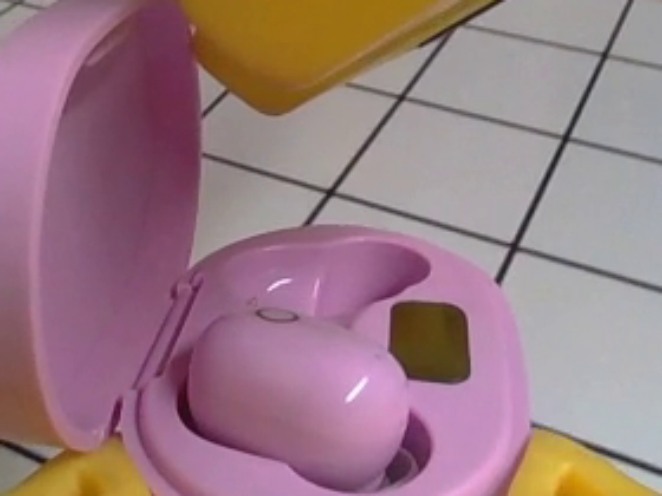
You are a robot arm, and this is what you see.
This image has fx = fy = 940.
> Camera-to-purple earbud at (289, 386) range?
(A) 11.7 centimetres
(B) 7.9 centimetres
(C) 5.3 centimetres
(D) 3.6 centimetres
B
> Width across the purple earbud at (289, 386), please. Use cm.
1.3 centimetres
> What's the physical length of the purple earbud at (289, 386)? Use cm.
2.0 centimetres
